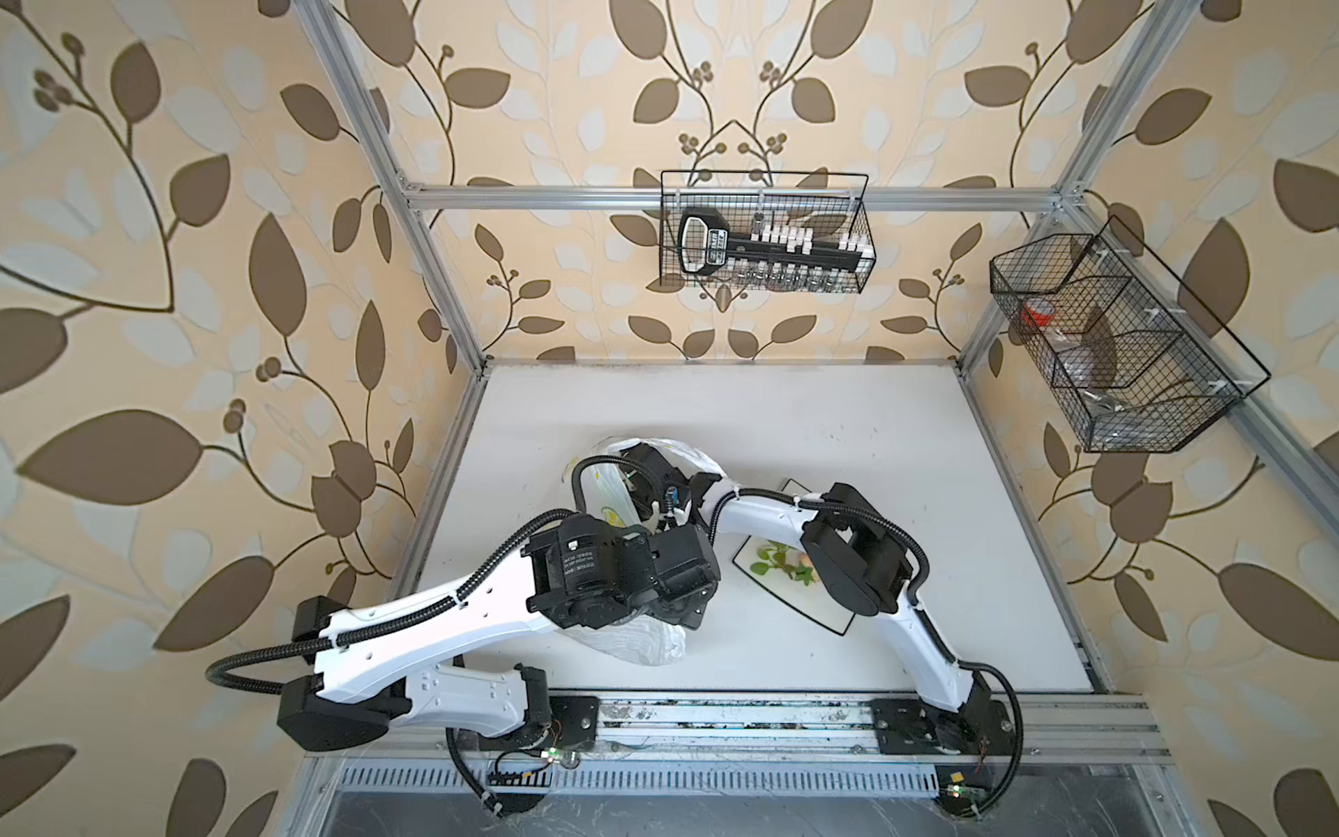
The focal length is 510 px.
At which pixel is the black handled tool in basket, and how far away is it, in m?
(706, 244), 0.859 m
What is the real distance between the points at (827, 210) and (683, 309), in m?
0.367
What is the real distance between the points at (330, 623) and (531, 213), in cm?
79.4
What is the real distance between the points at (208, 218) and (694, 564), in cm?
67.3
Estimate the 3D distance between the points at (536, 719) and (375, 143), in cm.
92.1
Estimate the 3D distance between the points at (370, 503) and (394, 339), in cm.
29.4
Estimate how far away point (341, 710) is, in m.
0.405
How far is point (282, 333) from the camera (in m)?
0.694
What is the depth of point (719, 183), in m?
0.931
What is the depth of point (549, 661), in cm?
83.6
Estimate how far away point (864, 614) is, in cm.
57.5
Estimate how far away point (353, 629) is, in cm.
39.6
